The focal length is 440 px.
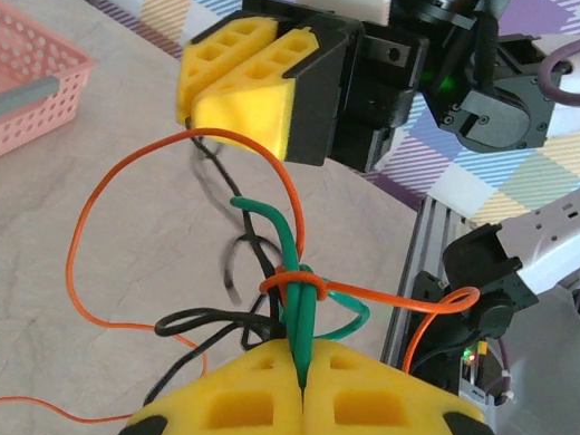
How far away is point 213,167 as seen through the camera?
0.567 meters

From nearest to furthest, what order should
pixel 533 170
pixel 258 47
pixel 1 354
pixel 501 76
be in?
pixel 258 47, pixel 501 76, pixel 1 354, pixel 533 170

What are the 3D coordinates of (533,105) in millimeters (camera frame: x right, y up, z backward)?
(154, 71, -269)

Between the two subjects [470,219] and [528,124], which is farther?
[470,219]

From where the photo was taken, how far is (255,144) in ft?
0.538

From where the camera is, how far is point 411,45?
0.190 meters

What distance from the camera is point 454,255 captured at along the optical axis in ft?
1.481

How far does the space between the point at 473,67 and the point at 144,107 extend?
18.07 inches

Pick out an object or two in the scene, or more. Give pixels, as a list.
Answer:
- cables [295,289]

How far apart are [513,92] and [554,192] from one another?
1.682 ft

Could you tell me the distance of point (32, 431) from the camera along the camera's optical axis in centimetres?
29.5

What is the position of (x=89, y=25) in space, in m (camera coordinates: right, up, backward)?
(-0.317, 0.305, -0.684)

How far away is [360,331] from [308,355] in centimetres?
41.4

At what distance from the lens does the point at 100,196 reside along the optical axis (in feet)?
1.494

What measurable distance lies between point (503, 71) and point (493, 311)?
0.765 ft

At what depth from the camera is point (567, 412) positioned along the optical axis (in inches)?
20.56

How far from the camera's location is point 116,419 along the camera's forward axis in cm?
32.0

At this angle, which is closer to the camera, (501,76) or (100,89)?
(501,76)
